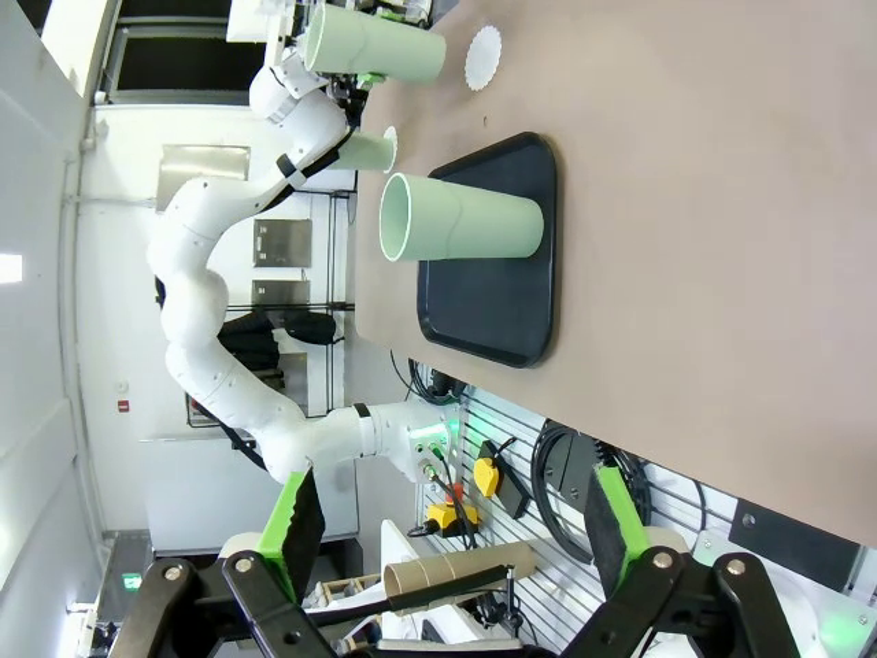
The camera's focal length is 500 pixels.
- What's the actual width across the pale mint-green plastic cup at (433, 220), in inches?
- I'd put it at 2.9 inches.
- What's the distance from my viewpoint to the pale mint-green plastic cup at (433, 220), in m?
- About 0.448 meters from the camera.
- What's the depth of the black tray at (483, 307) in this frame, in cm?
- Roughly 63.8 centimeters.
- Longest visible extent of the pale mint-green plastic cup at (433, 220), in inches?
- Approximately 6.7 inches.
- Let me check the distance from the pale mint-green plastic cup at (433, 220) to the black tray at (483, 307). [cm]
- Best guess: 21.0 centimeters.
